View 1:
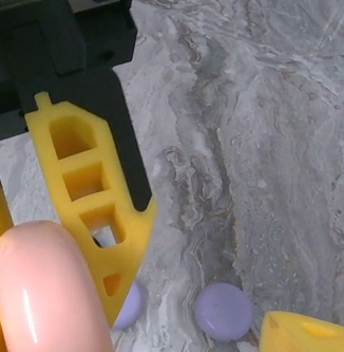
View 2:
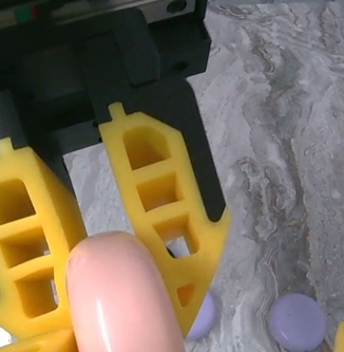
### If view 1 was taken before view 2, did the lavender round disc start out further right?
no

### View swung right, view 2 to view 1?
yes

